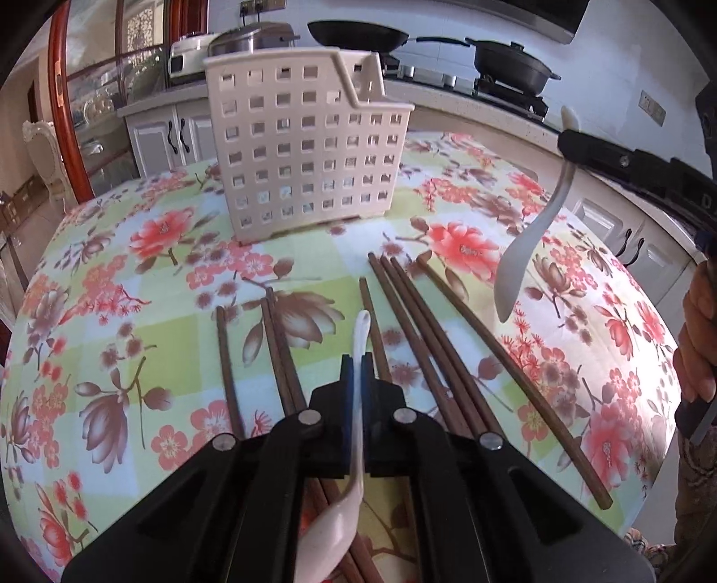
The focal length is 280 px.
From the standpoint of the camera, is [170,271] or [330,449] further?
[170,271]

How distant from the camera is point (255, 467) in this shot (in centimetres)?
6.4

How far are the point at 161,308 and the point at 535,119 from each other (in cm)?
84.9

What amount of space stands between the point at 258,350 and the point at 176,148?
971 millimetres

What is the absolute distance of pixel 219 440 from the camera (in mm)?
65

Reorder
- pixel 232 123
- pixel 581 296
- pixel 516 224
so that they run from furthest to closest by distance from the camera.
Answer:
pixel 516 224 > pixel 581 296 > pixel 232 123

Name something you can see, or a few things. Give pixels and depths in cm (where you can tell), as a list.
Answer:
- white spoon [354,449]
- cream perforated utensil caddy [305,148]: 17.2 cm
- floral cloth [135,269]: 18.5 cm

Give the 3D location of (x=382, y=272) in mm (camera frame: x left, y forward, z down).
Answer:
(-18, 203, -17)

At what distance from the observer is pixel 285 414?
132 mm

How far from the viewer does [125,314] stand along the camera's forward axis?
0.512 ft

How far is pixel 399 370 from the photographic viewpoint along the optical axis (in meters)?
0.156

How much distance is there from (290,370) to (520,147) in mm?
611

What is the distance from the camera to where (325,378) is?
0.148m

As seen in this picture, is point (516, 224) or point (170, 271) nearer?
point (170, 271)

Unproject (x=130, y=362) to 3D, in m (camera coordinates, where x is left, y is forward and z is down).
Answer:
(0.151, 0.135, 0.045)

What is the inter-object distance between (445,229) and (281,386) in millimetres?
202

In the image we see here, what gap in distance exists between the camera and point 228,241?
215 mm

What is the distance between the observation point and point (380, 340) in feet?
0.548
